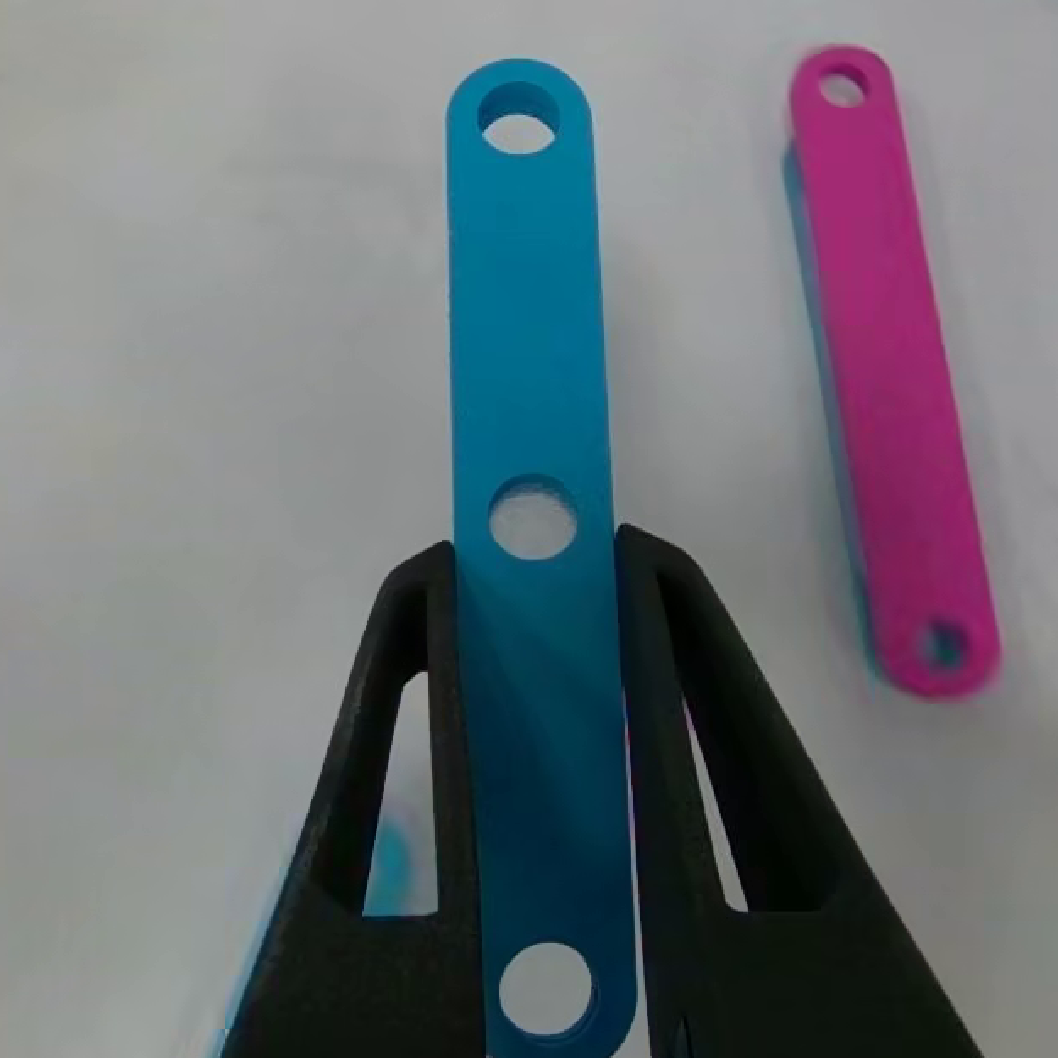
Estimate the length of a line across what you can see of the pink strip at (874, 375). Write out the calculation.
Physical span ≈ 2.1 cm
Endpoints: (833, 383), (946, 362)
Span in pixels = √((946 − 833)² + (383 − 362)²) = 115 px
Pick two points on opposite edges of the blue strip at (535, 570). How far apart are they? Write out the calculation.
Physical span ≈ 2.0 cm
Endpoints: (458, 574), (614, 566)
Span in pixels = √((614 − 458)² + (574 − 566)²) = 156 px
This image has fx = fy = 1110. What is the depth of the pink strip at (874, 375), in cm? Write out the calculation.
Distance from the camera = focal length × physical span / span in pixels = 1110 × 2.1 / 115 = 20.3 cm
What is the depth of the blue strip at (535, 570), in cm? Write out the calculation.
Distance from the camera = focal length × physical span / span in pixels = 1110 × 2.0 / 156 = 14.2 cm
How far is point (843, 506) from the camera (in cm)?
19.7
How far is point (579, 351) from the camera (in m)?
0.15
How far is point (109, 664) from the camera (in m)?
0.20
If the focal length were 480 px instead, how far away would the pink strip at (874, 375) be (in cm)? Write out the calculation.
Distance from the camera = focal length × physical span / span in pixels = 480 × 2.1 / 115 = 8.8 cm
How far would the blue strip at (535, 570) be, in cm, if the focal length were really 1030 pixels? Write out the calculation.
Distance from the camera = focal length × physical span / span in pixels = 1030 × 2.0 / 156 = 13.2 cm
